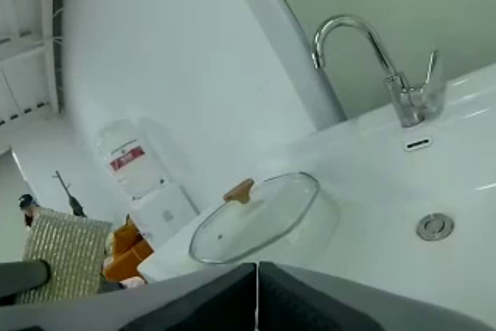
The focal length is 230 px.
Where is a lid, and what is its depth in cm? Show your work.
Pixel: (260, 215)
Opposite edges: (190, 256), (316, 183)
Apparent size = sqrt((316 - 190)^2 + (256 - 183)^2) = 146 px
Real size ≈ 28.6 cm
Depth = focal length * real size / apparent size = 230 * 28.6 / 146 = 45.1 cm
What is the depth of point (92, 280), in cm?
18.8
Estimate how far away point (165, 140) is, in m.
1.227
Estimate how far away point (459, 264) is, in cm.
25.8
